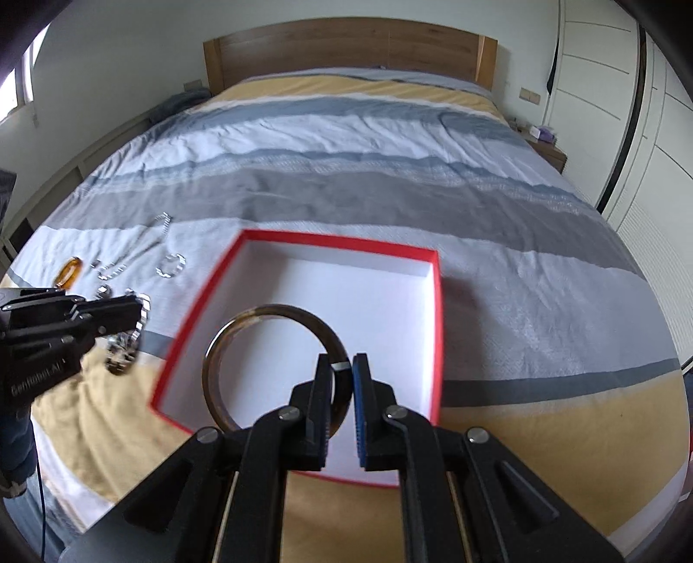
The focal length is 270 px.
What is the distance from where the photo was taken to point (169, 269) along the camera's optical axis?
28.0cm

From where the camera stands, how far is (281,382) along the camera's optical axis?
8.01 inches

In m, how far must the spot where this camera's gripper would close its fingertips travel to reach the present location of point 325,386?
0.038

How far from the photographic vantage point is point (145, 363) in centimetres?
20.0

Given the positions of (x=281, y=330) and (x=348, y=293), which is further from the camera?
(x=348, y=293)

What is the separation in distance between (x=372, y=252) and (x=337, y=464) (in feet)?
0.625

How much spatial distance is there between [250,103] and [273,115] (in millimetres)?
396

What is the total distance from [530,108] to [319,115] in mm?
1575

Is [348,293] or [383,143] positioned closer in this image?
[348,293]

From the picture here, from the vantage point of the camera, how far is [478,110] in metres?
0.871

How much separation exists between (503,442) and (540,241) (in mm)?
292

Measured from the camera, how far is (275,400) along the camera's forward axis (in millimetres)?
193

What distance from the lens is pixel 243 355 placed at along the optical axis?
8.57 inches

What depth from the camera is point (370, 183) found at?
38.8 centimetres

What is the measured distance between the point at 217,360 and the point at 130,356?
0.585 ft

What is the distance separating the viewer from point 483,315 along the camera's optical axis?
23.3 centimetres

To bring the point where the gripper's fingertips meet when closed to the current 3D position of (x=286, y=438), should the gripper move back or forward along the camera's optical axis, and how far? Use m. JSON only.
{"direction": "back", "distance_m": 0.062}

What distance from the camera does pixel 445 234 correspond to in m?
0.307

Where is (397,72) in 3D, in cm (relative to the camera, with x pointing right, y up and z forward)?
(28.6, 114.0, 100.9)

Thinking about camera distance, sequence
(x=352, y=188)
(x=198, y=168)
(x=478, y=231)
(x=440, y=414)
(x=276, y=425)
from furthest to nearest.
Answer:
(x=198, y=168), (x=352, y=188), (x=478, y=231), (x=440, y=414), (x=276, y=425)

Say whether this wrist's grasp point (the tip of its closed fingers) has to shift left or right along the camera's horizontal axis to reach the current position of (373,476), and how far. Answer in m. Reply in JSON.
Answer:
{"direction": "right", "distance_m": 0.020}

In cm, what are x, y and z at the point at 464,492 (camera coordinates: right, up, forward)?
(3.2, -5.2, 4.9)

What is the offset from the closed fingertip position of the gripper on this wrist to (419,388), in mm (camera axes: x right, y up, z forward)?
(60, -40, 67)

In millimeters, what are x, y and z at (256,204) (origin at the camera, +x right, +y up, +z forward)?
(-123, 124, 351)

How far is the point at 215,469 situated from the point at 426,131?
76.8 centimetres

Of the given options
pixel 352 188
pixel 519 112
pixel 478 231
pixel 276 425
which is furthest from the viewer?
pixel 519 112

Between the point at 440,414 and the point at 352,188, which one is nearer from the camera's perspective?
the point at 440,414
